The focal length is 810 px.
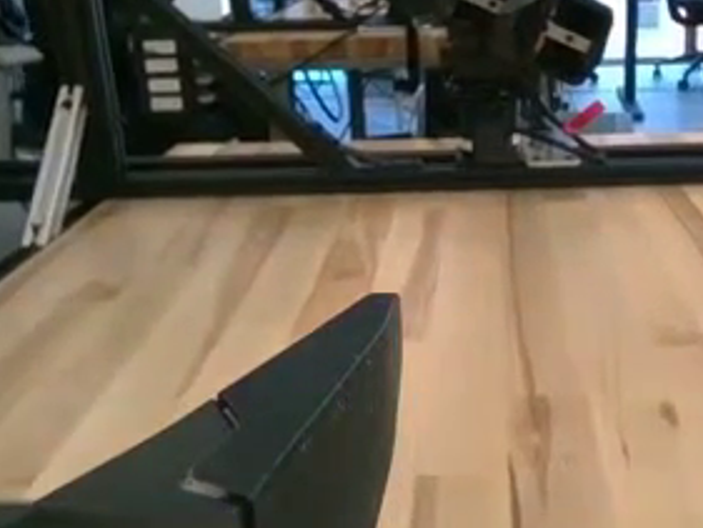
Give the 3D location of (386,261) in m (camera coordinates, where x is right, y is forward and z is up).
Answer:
(0.028, 0.622, 0.002)

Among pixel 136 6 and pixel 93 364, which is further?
pixel 136 6

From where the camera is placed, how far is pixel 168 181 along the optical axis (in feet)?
2.651

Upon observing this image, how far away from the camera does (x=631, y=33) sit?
4210 mm

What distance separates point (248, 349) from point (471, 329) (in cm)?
13.5

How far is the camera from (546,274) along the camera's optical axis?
572 millimetres

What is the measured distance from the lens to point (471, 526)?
35.2 centimetres

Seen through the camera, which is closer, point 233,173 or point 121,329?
point 121,329

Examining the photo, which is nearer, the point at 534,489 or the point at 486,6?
the point at 534,489

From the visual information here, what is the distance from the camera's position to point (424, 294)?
1.840ft

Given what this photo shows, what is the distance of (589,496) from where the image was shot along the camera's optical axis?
358mm

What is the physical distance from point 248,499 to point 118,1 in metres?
0.748

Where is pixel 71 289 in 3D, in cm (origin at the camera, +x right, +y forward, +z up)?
(-19.3, 62.5, -1.6)

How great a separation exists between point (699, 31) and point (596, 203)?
4.058 metres

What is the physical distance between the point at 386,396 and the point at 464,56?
0.644m

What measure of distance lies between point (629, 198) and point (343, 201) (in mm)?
258

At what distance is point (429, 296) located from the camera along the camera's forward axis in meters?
0.560

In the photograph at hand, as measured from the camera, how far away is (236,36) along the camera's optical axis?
1827 millimetres

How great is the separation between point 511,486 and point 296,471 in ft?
1.068

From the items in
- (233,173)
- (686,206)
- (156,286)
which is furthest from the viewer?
(233,173)

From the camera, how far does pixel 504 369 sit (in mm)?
465

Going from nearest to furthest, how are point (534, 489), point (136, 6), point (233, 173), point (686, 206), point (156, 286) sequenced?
point (534, 489)
point (156, 286)
point (686, 206)
point (136, 6)
point (233, 173)

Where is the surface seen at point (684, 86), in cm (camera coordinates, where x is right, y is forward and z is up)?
(191.0, 440.1, 102.1)
